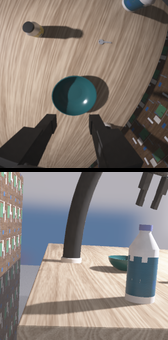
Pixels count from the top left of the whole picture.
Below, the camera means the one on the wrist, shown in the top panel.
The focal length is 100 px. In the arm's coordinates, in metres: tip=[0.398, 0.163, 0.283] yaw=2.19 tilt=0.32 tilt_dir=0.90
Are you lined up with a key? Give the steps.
Key: pixel (102, 41)
Spot straight below the gripper: (70, 78)
Offset right in the image ≈ 0.119 m
Offset up in the image ≈ 0.130 m
Image right, in the arm's axes = (cos(yaw), sin(yaw)) = (cos(2.19), sin(2.19)) = (-0.580, 0.814)
Image up, in the arm's axes = (-sin(yaw), cos(yaw)) = (-0.814, -0.580)
Move = offset right × image right + offset up × image up = 0.119 × (-0.580, 0.814) + 0.130 × (-0.814, -0.580) = (-0.175, 0.021) m
New position = tip + move = (0.398, 0.163) + (-0.175, 0.021) = (0.223, 0.184) m
Length of the move = √((-0.175)² + 0.021²) = 0.176 m
Lined up (within 0.02 m)? 0.176 ≥ 0.02, so no
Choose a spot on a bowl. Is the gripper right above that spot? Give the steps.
Bowl: pixel (74, 95)
Spot straight below the gripper: (70, 78)
Offset right in the image ≈ 0.014 m
Offset up in the image ≈ -0.076 m
Image right, in the arm's axes = (cos(yaw), sin(yaw)) = (cos(2.19), sin(2.19)) = (-0.580, 0.814)
Image up, in the arm's axes = (-sin(yaw), cos(yaw)) = (-0.814, -0.580)
Move = offset right × image right + offset up × image up = 0.014 × (-0.580, 0.814) + (-0.076) × (-0.814, -0.580) = (0.054, 0.055) m
New position = tip + move = (0.398, 0.163) + (0.054, 0.055) = (0.452, 0.218) m
Length of the move = √(0.054² + 0.055²) = 0.077 m
Lined up (within 0.02 m)? 0.077 ≥ 0.02, so no
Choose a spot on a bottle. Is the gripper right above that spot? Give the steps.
Bottle: pixel (33, 29)
Spot straight below the gripper: (70, 78)
Offset right in the image ≈ -0.093 m
Offset up in the image ≈ 0.164 m
Image right, in the arm's axes = (cos(yaw), sin(yaw)) = (cos(2.19), sin(2.19)) = (-0.580, 0.814)
Image up, in the arm's axes = (-sin(yaw), cos(yaw)) = (-0.814, -0.580)
Move = offset right × image right + offset up × image up = -0.093 × (-0.580, 0.814) + 0.164 × (-0.814, -0.580) = (-0.080, -0.171) m
New position = tip + move = (0.398, 0.163) + (-0.080, -0.171) = (0.318, -0.008) m
Length of the move = √((-0.080)² + (-0.171)²) = 0.189 m
Lined up (within 0.02 m)? 0.189 ≥ 0.02, so no
